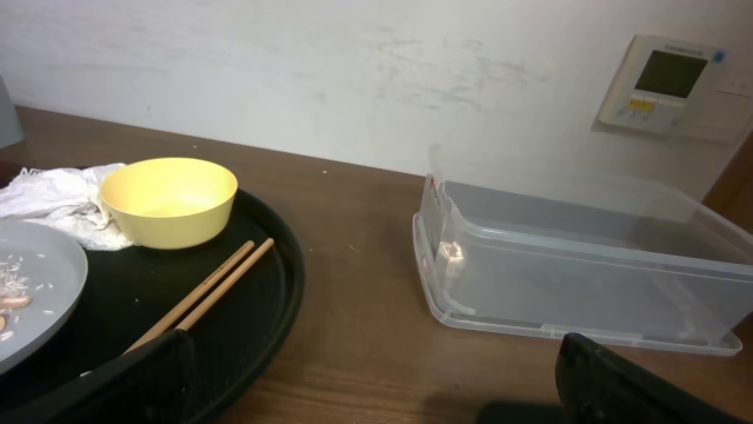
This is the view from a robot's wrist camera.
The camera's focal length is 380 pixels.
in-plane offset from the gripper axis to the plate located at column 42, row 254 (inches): left: 11.0 / down: 3.7
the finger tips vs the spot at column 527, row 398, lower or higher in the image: higher
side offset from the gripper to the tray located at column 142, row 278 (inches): left: 7.8
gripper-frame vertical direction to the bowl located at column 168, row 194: down
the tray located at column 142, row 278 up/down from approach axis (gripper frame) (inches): down: 4.6
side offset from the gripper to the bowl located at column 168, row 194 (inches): left: 8.8
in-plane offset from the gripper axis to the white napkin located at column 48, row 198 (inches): left: 11.5 / down: 2.4
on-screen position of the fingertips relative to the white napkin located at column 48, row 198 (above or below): below
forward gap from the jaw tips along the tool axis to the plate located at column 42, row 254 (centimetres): 19.9
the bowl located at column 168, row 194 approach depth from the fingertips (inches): 12.1
